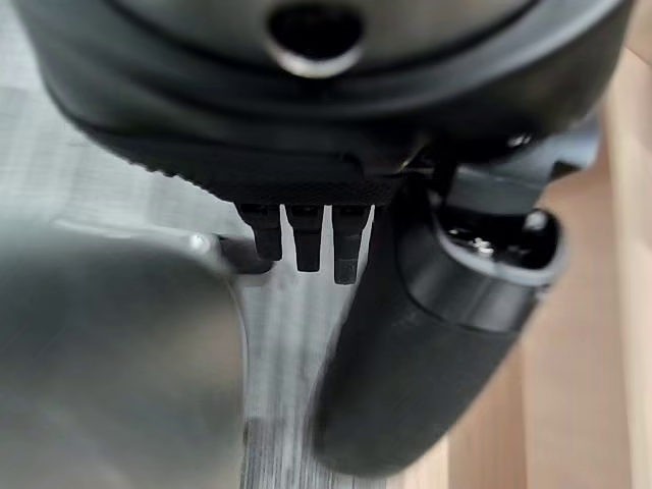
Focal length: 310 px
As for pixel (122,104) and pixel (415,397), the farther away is pixel (415,397).
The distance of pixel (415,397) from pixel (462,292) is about 0.031 m.
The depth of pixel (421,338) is 0.062 m.
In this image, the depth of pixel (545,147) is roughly 0.054 m.
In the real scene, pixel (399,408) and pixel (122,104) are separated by 0.083 m, point to point.
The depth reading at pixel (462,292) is 0.056 m.
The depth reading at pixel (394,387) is 0.072 m.
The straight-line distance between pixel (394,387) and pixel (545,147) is 0.058 m.
